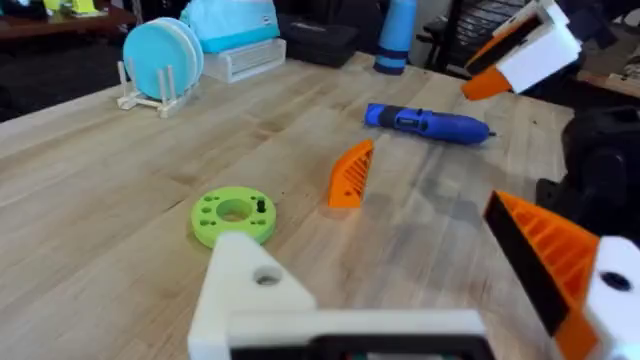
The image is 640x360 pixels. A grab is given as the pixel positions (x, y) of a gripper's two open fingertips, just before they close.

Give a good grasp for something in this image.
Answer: [[330, 163], [379, 167]]

